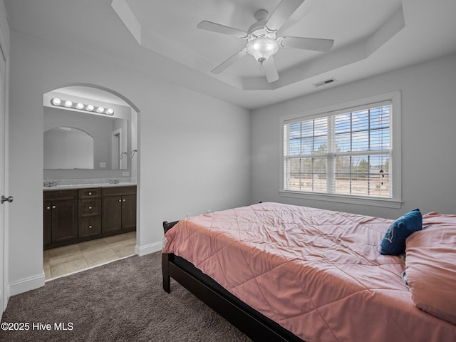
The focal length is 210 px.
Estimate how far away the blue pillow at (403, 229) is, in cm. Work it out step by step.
Edge pixels: (418, 209), (384, 255)
Real span ≈ 37.1 cm
Apparent span = √((418 − 384)² + (255 − 209)²) = 57 px
Depth = focal length × real span ÷ apparent span = 210 × 37.1 ÷ 57 = 136.7 cm
